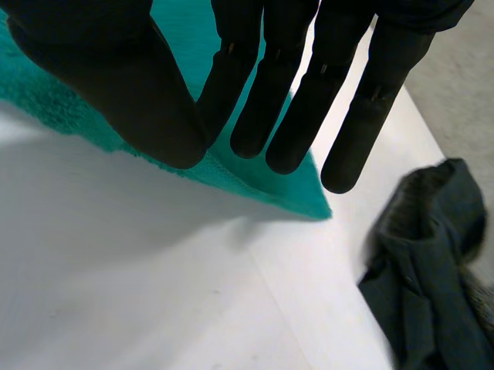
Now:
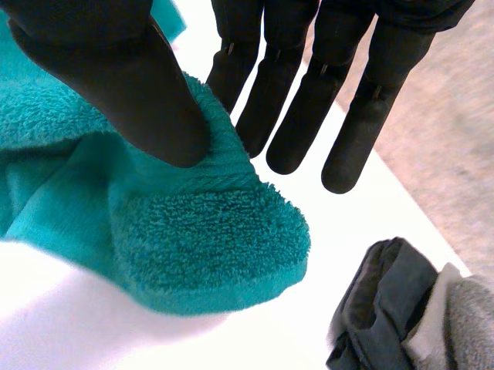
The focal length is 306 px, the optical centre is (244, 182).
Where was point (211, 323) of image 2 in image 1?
[230, 205]
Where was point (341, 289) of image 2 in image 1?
[375, 210]
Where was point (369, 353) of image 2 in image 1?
[423, 271]
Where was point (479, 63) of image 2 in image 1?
out of view
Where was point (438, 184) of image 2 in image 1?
[475, 132]
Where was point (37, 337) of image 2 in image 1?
out of view
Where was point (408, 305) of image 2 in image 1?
[461, 231]
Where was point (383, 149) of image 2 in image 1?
[418, 87]
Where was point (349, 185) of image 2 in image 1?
on the gripper
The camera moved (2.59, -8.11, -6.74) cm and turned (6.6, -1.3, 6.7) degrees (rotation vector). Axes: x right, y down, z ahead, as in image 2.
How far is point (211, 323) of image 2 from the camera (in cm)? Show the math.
Same point in image 1: (230, 205)
Lens distortion: small
With the camera's turn undone = (230, 205) rotated by (-6.6, 1.3, -6.7) degrees = (242, 242)
Shift in y = 242 - 323 = -81 px
Pixels from centre = 242 - 182 = 60 px
Depth = (focal length * move down - pixels from centre * move ahead) / shift = (306 * (-8.11) - 60 * (-6.74)) / (-81) = (-2481.66 - (-404.4)) / (-81) = -2077.26 / (-81) = 25.6 cm
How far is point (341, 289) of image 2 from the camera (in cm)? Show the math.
Same point in image 1: (375, 210)
Lens distortion: small
With the camera's turn undone = (375, 210) rotated by (-6.6, 1.3, -6.7) degrees = (390, 230)
Shift in y = 230 - 289 = -59 px
Pixels from centre = 230 - 182 = 48 px
Depth = (focal length * move down - pixels from centre * move ahead) / shift = (306 * (-8.11) - 48 * (-6.74)) / (-59) = (-2481.66 - (-323.52)) / (-59) = -2158.14 / (-59) = 36.6 cm
